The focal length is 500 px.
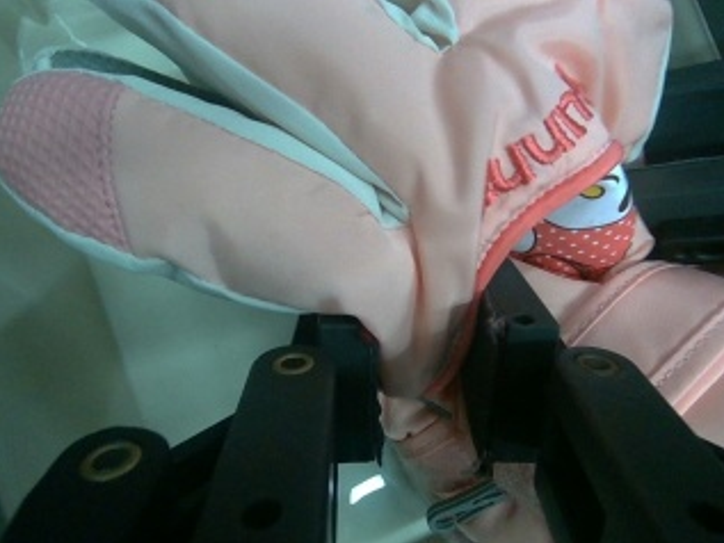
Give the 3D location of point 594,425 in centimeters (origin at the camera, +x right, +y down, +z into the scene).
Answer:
(2.6, 1.7, 5.4)

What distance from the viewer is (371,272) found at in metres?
0.075

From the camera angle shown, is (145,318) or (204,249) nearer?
(204,249)

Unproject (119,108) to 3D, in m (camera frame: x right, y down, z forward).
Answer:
(-0.034, -0.023, 0.069)

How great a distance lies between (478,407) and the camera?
79mm

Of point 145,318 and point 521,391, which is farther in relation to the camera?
point 145,318

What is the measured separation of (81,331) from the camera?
154 millimetres

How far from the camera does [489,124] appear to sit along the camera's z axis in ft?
0.240

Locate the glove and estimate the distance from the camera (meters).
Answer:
(343,192), 0.073 meters

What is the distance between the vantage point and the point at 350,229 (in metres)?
0.073

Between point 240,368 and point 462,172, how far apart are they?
0.395 ft

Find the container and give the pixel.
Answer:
[58, 341]

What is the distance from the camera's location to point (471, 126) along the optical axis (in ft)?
0.239

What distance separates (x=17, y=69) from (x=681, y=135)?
0.666 feet

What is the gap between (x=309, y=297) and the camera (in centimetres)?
7.6

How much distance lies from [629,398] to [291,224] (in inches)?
1.94

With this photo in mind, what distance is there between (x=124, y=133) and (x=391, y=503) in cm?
15.0

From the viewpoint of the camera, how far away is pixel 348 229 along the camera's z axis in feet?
0.240

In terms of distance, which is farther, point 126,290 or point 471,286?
point 126,290
